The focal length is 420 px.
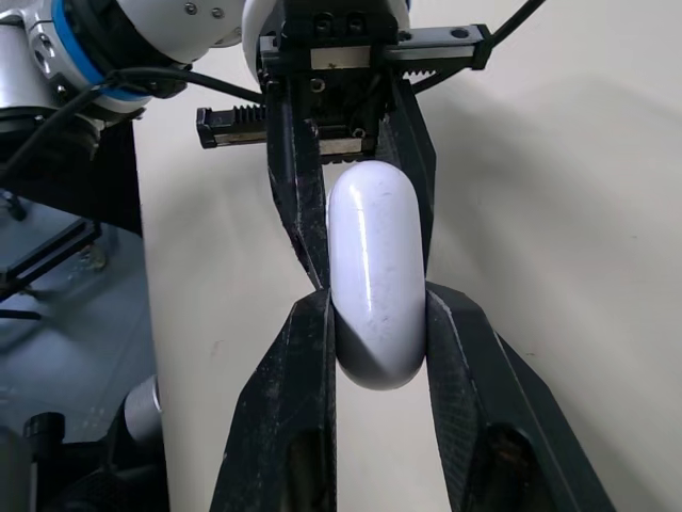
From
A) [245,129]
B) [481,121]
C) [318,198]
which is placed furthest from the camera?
[481,121]

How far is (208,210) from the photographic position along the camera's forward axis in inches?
12.30

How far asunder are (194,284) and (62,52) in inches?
5.80

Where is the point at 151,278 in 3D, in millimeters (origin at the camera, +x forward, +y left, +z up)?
(301, 139, -16)

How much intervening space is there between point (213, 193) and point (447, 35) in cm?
22.6

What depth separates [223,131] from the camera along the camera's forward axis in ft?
0.588

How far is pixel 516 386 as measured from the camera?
0.063m

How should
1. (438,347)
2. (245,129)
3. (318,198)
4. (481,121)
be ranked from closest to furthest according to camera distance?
(438,347)
(318,198)
(245,129)
(481,121)

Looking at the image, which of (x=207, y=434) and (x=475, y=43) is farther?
(x=207, y=434)

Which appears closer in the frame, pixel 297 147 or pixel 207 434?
pixel 297 147

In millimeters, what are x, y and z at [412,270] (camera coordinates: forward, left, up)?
(87, -15, -3)

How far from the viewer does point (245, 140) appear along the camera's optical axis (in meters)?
0.183

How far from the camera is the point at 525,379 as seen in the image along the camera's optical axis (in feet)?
0.214

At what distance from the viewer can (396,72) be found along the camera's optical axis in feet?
0.461

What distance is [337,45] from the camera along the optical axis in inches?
5.08

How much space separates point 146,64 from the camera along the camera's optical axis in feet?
0.675

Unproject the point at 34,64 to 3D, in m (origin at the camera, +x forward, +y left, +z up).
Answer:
(0.209, 0.156, 0.097)

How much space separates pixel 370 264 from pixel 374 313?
0.010 m

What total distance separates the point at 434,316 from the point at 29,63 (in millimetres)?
243

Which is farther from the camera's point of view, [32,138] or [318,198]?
[32,138]

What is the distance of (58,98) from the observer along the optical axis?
21.4cm

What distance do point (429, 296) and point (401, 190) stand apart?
0.024 meters
